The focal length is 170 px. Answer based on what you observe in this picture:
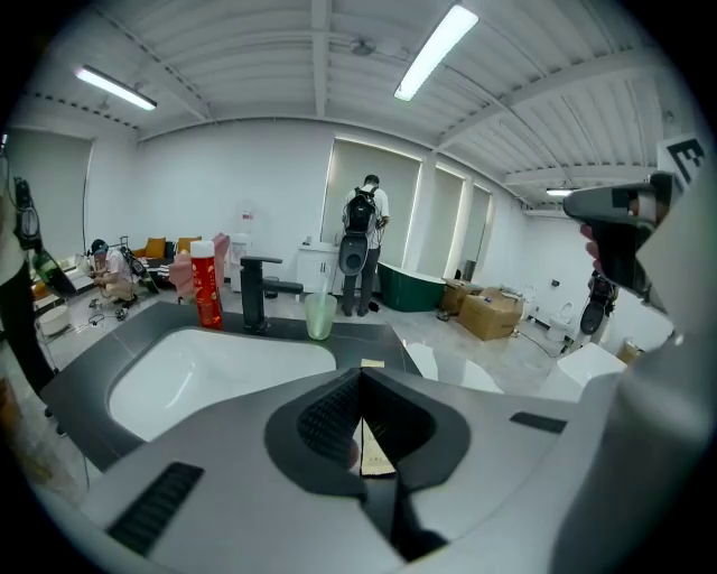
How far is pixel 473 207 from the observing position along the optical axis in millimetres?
3033

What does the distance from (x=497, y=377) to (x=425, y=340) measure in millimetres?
931

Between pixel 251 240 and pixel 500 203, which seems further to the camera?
pixel 500 203

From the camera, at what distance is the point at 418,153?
2.467 meters

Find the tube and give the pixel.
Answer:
[370, 366]

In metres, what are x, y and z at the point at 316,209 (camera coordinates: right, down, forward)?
(-0.680, -1.216, 2.470)

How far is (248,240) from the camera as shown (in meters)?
2.053

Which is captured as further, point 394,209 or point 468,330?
point 394,209

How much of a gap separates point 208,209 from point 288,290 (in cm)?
306.2

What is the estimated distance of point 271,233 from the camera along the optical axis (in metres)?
2.414

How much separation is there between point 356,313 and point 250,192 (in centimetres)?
246.4

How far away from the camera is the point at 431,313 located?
8.895ft

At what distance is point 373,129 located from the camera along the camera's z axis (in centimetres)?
207.1

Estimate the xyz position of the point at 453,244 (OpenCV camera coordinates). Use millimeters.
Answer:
(1932, -867, 3201)

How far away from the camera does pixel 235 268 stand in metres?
2.120

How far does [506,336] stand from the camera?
7.238ft

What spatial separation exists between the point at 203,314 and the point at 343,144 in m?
3.118

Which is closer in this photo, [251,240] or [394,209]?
[251,240]

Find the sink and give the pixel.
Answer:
[202,375]
